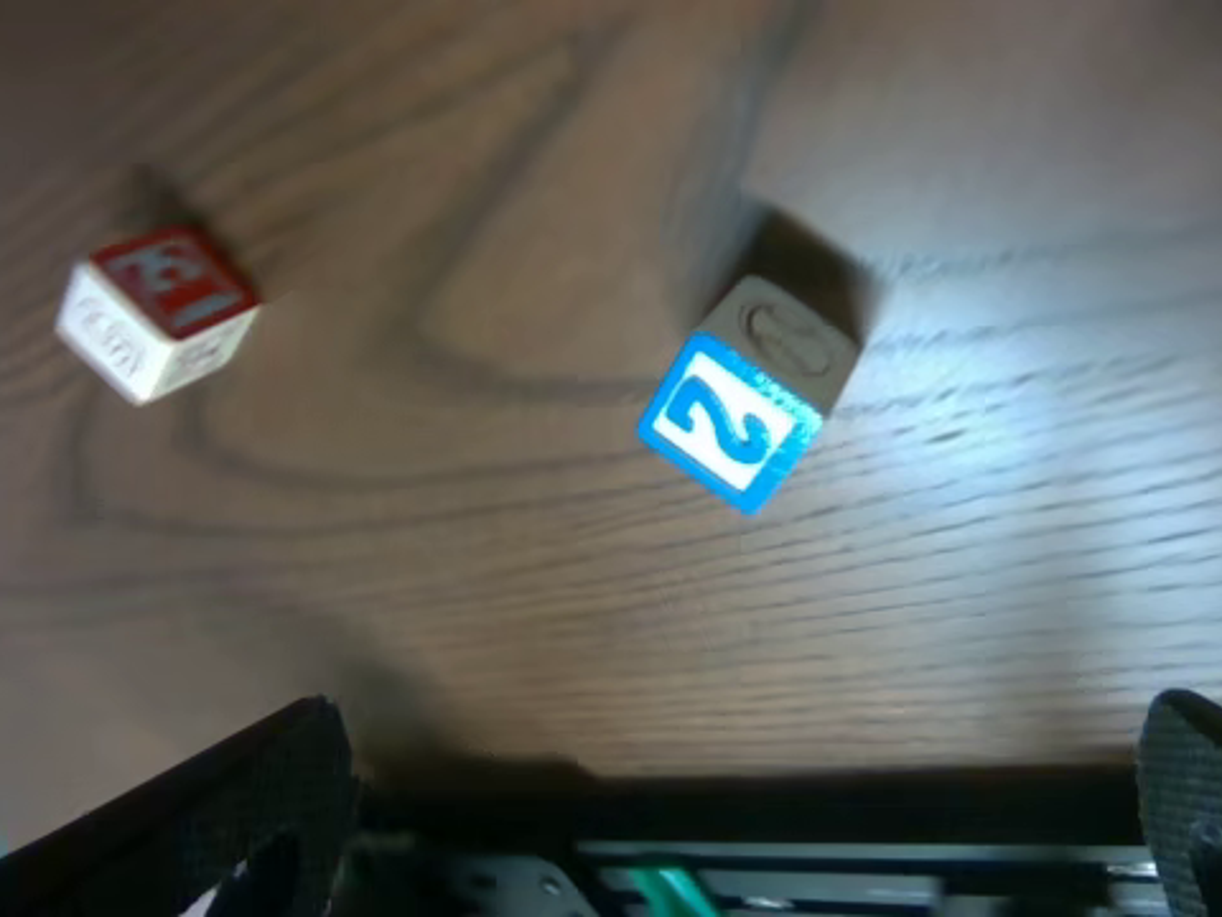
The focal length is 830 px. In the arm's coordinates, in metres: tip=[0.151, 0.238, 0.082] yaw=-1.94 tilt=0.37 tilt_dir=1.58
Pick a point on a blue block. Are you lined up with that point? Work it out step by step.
Blue block: at (731, 429)
Going straight down, the gripper lands at: (897, 383)
Error right in the image ≈ -0.026 m
Error up in the image ≈ 0.001 m
Image right, in the arm's axes = (cos(yaw), sin(yaw)) = (cos(-1.94), sin(-1.94)) = (-0.361, -0.933)
Image up, in the arm's axes = (-sin(yaw), cos(yaw)) = (0.933, -0.361)
Move = error right * image right + error up * image up = -0.026 * (-0.361, -0.933) + 0.001 * (0.933, -0.361) = (0.010, 0.024) m
New position = tip + move = (0.151, 0.238) + (0.010, 0.024) = (0.161, 0.262) m
Distance to move = sqrt(0.010^2 + 0.024^2) = 0.026 m
Lined up (within 0.02 m)? 0.026 >= 0.02, so no
